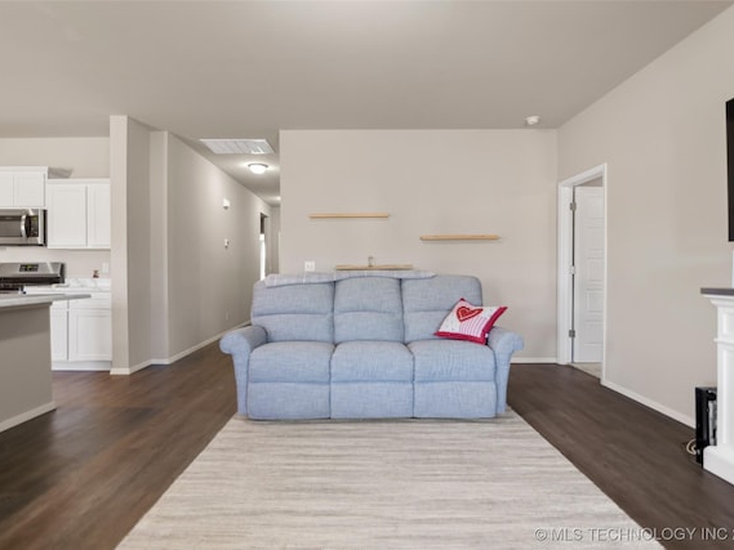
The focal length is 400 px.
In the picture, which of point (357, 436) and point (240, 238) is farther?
point (240, 238)

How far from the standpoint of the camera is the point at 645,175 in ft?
10.6

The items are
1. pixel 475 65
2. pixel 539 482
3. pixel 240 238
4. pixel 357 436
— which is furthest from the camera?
pixel 240 238

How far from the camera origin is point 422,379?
9.19ft

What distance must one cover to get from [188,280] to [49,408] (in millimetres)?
2382

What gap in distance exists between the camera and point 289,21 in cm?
257

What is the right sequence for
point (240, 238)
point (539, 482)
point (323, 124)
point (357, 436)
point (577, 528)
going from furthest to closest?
1. point (240, 238)
2. point (323, 124)
3. point (357, 436)
4. point (539, 482)
5. point (577, 528)

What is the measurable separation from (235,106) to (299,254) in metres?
1.65

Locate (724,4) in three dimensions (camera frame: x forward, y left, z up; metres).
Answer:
(2.47, -2.13, 1.62)

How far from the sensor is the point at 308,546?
5.05 ft

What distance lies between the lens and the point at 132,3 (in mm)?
2379

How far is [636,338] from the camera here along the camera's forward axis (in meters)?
3.36

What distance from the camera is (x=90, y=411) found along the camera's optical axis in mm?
3037

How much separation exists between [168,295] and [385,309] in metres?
2.78

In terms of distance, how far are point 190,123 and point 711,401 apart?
4.89 meters

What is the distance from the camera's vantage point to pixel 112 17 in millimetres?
2508

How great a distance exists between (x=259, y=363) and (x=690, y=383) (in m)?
2.93

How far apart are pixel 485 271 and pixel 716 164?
2.33 metres

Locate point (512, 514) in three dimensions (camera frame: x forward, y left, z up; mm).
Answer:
(1763, -628, -1036)

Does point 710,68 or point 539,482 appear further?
point 710,68

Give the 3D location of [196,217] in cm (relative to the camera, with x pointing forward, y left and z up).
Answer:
(545, 232, 79)

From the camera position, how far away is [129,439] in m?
2.52

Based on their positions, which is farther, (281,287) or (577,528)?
(281,287)
